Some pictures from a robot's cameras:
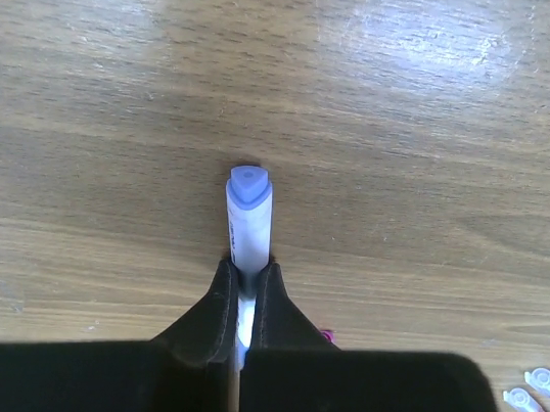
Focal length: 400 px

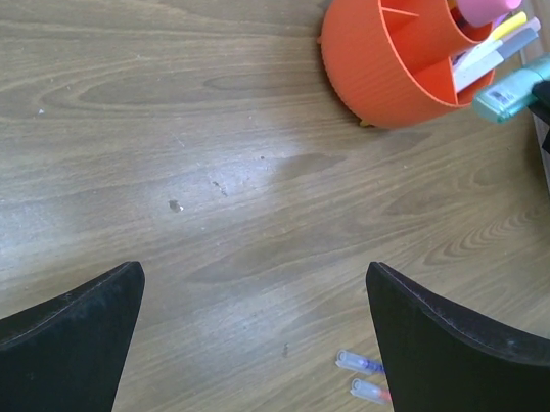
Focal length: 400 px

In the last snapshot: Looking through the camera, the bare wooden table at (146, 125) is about 0.300 meters away.
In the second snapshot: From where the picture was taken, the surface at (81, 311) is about 0.101 meters away.
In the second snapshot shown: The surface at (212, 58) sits 0.335 meters from the camera.
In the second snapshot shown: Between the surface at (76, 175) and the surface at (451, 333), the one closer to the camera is the surface at (451, 333).
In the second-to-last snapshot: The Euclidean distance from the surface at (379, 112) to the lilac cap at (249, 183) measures 0.039 meters.
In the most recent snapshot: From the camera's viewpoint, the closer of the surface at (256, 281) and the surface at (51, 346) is the surface at (51, 346).
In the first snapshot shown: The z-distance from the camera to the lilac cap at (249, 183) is 0.112 meters.
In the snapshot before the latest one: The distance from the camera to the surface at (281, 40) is 0.090 meters.
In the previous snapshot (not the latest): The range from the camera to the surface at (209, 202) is 0.126 meters.
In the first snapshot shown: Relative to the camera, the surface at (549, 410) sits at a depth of 0.288 meters.
